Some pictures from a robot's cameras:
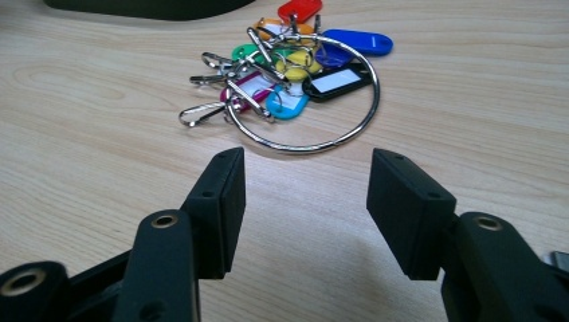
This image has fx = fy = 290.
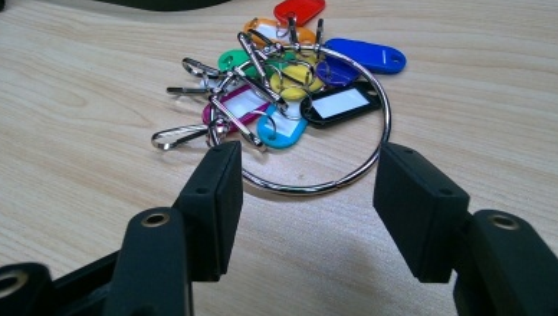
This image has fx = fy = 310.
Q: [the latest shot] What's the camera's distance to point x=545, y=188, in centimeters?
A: 13 centimetres
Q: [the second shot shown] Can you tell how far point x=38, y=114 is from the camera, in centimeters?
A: 18 centimetres
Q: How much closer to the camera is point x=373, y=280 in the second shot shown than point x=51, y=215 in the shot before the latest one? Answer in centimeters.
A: 4 centimetres
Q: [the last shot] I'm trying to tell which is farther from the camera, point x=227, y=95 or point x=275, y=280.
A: point x=227, y=95
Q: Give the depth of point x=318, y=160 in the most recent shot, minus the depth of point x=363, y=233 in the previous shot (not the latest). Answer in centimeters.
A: 2 centimetres
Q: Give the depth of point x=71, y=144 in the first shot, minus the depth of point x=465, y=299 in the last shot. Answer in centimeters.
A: 12 centimetres
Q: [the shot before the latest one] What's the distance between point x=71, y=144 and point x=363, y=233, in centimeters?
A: 18 centimetres
